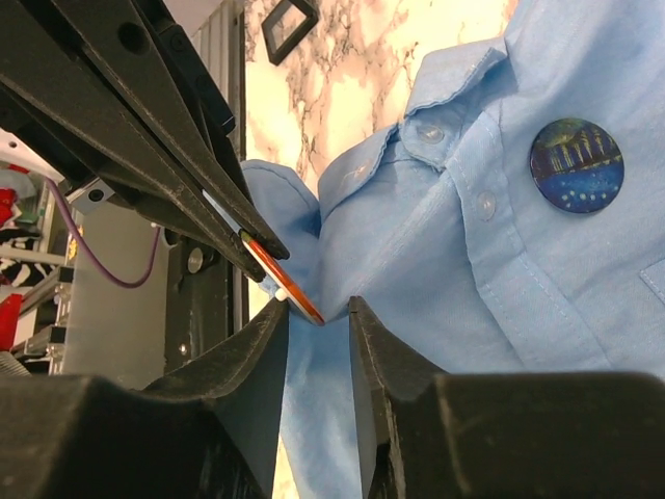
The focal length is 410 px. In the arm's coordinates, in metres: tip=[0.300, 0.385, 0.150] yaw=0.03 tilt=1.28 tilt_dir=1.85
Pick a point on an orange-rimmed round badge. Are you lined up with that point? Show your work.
Orange-rimmed round badge: at (271, 267)
Where the gripper would land if lowered straight down: (432, 328)
Offset right in the image ≈ 0.003 m
Offset up in the image ≈ 0.008 m
Image right, in the arm's axes = (cos(yaw), sin(yaw)) = (cos(0.03), sin(0.03)) = (1.000, 0.030)
Image up, in the arm's axes = (-sin(yaw), cos(yaw)) = (-0.030, 1.000)
Move = offset right * image right + offset up * image up = 0.003 * (1.000, 0.030) + 0.008 * (-0.030, 1.000) = (0.003, 0.008) m
Goal = tip + move = (0.300, 0.385) + (0.003, 0.008) = (0.303, 0.393) m
Distance to move = sqrt(0.003^2 + 0.008^2) = 0.009 m
Lined up (within 0.02 m)? 0.009 < 0.02, so yes
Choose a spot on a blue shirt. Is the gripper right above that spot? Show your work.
Blue shirt: at (430, 222)
Where the gripper would land if lowered straight down: (432, 328)
Offset right in the image ≈ 0.016 m
Offset up in the image ≈ 0.048 m
Image right, in the arm's axes = (cos(yaw), sin(yaw)) = (cos(0.03), sin(0.03)) = (1.000, 0.030)
Image up, in the arm's axes = (-sin(yaw), cos(yaw)) = (-0.030, 1.000)
Move = offset right * image right + offset up * image up = 0.016 * (1.000, 0.030) + 0.048 * (-0.030, 1.000) = (0.015, 0.048) m
Goal = tip + move = (0.300, 0.385) + (0.015, 0.048) = (0.315, 0.433) m
Distance to move = sqrt(0.015^2 + 0.048^2) = 0.050 m
Lined up (within 0.02 m)? 0.050 >= 0.02, so no
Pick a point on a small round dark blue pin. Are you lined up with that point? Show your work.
Small round dark blue pin: at (576, 156)
Where the gripper would land if lowered straight down: (432, 328)
Offset right in the image ≈ 0.078 m
Offset up in the image ≈ 0.084 m
Image right, in the arm's axes = (cos(yaw), sin(yaw)) = (cos(0.03), sin(0.03)) = (1.000, 0.030)
Image up, in the arm's axes = (-sin(yaw), cos(yaw)) = (-0.030, 1.000)
Move = offset right * image right + offset up * image up = 0.078 * (1.000, 0.030) + 0.084 * (-0.030, 1.000) = (0.075, 0.086) m
Goal = tip + move = (0.300, 0.385) + (0.075, 0.086) = (0.375, 0.471) m
Distance to move = sqrt(0.075^2 + 0.086^2) = 0.114 m
Lined up (within 0.02 m)? 0.114 >= 0.02, so no
